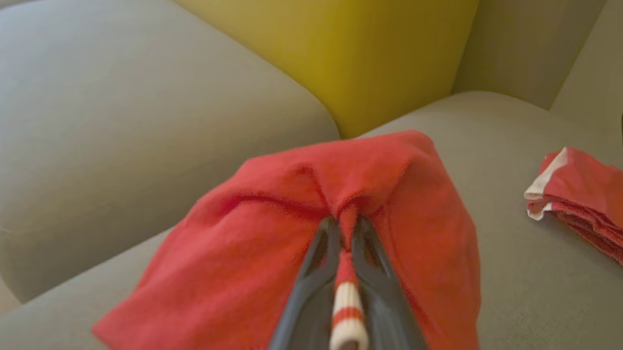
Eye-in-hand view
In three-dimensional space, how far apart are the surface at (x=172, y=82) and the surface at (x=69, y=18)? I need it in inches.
17.7 inches
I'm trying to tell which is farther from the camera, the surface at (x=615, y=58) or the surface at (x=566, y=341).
the surface at (x=615, y=58)
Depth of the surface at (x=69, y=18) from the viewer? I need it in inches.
32.0 inches
